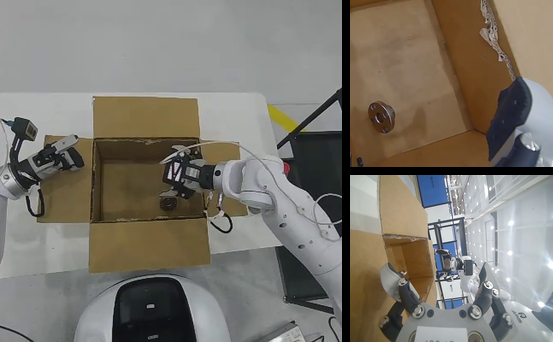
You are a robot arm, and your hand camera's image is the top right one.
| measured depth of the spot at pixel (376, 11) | 30.6 cm |
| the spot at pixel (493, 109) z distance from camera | 26.8 cm |
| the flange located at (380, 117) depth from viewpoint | 28.1 cm |
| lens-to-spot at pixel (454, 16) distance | 28.0 cm |
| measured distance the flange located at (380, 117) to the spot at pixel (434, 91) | 10.8 cm |
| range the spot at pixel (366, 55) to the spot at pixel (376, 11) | 8.8 cm |
